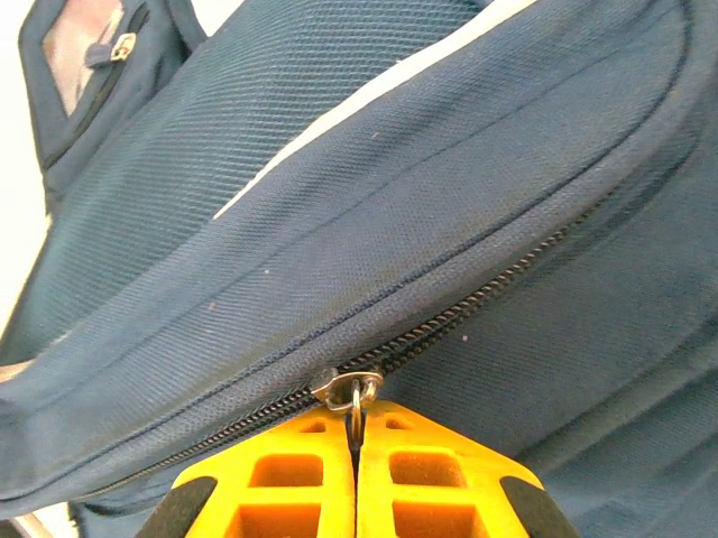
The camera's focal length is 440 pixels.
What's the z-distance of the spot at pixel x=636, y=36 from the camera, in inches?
The depth of the spot at pixel x=636, y=36 is 3in.
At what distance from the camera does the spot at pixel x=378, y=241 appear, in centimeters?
The spot at pixel x=378, y=241 sits 9cm from the camera.
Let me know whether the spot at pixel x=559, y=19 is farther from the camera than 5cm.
yes
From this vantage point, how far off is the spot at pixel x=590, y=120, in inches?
Relative to the camera, the spot at pixel x=590, y=120 sits at a depth of 3in.
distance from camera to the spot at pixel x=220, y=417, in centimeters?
Measured from the camera, the spot at pixel x=220, y=417 is 9cm away.
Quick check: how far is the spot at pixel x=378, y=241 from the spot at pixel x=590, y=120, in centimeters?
The actual distance between the spot at pixel x=378, y=241 and the spot at pixel x=590, y=120 is close to 5cm.
